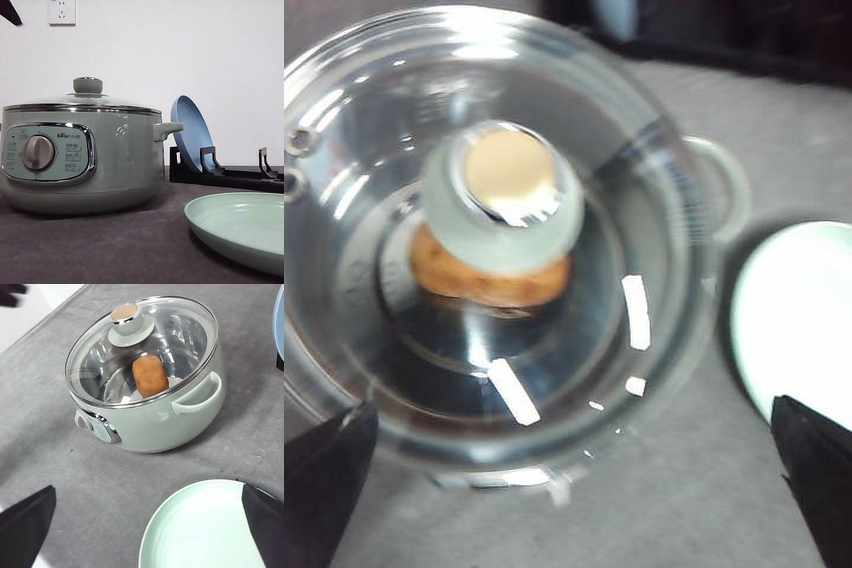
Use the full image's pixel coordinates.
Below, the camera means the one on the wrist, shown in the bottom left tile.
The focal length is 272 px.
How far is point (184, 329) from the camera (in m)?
0.450
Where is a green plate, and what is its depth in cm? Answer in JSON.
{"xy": [205, 531], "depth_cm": 35.5}
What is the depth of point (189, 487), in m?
0.379
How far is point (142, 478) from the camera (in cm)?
43.5
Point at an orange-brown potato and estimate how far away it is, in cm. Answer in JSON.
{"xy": [149, 374], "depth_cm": 42.7}
